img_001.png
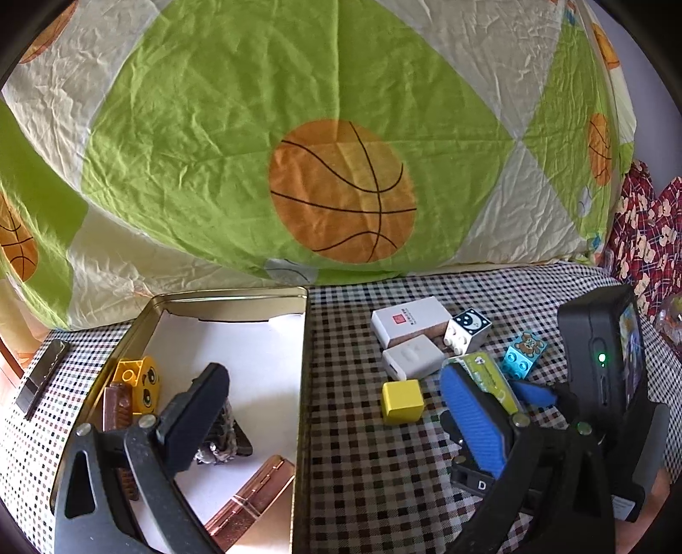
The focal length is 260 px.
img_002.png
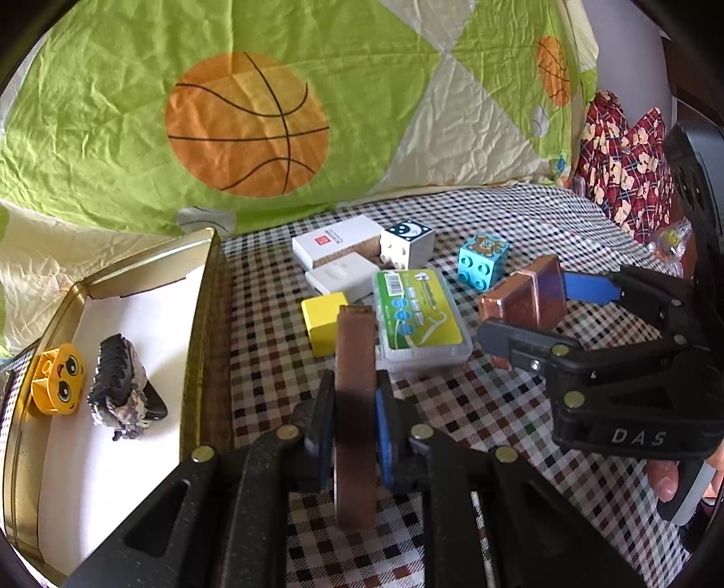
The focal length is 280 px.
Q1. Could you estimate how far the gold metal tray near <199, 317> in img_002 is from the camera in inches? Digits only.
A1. 5.4

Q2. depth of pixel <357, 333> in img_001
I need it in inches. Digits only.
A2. 10.8

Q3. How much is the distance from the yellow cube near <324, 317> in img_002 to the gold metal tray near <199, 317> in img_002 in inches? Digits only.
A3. 2.9

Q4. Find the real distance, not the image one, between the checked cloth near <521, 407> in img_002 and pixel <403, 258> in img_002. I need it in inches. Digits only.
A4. 5.8

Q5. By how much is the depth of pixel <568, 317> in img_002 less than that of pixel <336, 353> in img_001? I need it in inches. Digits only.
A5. 2.8

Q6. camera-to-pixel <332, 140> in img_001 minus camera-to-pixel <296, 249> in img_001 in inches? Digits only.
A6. -2.2

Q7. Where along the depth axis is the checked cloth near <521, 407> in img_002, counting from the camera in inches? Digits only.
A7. 5.3

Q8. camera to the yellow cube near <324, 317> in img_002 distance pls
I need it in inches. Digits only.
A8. 6.3

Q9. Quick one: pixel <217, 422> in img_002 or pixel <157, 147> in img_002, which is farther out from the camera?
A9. pixel <157, 147> in img_002

